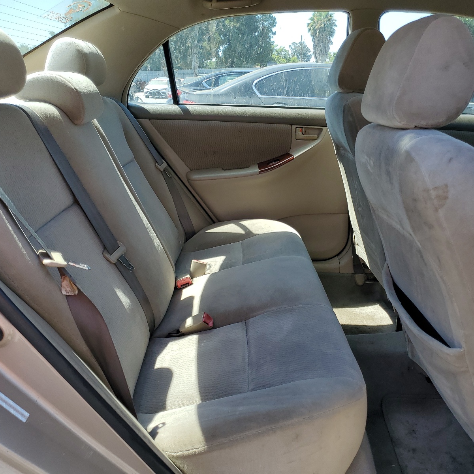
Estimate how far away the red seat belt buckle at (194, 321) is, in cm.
138.6
